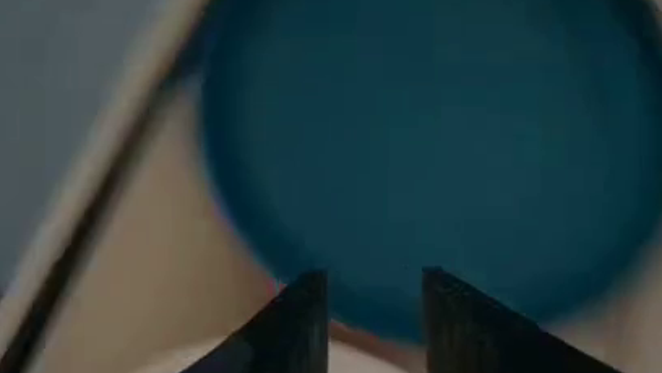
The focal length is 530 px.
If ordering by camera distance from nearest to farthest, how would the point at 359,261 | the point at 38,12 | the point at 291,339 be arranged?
the point at 291,339 < the point at 359,261 < the point at 38,12

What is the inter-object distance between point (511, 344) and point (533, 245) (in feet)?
0.47

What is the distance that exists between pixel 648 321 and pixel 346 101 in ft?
0.71

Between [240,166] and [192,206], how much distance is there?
0.167 feet

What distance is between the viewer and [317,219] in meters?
0.19

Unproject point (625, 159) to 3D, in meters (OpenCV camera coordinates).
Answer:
(0.119, -0.011, 0.211)

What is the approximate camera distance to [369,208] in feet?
0.65

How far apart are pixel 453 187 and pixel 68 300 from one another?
16.2 centimetres

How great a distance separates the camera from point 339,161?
20.2 centimetres

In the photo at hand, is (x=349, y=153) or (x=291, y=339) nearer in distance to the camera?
(x=291, y=339)

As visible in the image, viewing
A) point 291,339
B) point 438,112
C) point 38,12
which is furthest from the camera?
point 38,12

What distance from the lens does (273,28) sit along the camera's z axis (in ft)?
0.70

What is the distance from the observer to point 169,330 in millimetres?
214

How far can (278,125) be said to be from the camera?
0.661 feet

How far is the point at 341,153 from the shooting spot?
8.01 inches

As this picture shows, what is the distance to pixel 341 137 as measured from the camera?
206mm

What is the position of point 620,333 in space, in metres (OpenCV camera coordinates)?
(0.160, 0.081, 0.284)

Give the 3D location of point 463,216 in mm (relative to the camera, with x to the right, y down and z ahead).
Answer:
(52, 12, 205)

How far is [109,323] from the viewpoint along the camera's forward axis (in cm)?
21.2

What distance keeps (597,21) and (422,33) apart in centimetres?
7.5

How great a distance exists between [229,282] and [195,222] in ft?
0.10

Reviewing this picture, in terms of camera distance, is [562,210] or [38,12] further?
[38,12]

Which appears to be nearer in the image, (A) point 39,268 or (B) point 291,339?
(B) point 291,339
